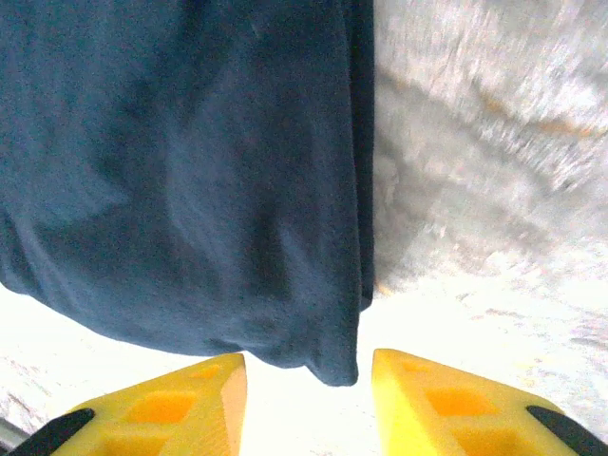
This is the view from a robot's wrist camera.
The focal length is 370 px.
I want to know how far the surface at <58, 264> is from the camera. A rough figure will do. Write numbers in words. one hundred fifty-four millimetres
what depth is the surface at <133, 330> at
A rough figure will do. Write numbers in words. one hundred forty-nine millimetres
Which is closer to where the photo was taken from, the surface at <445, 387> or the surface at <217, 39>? the surface at <445, 387>
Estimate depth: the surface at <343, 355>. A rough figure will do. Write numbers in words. one hundred twenty-one millimetres
